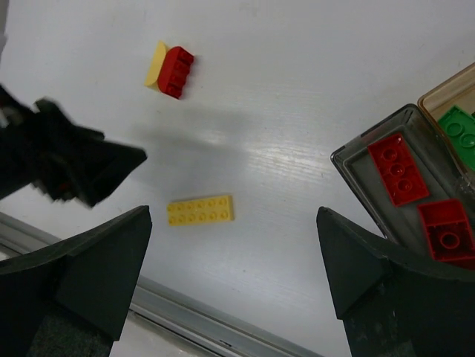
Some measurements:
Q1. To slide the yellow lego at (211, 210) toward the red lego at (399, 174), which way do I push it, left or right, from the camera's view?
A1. right

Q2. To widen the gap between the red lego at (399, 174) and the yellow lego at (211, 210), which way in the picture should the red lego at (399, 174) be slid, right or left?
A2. right

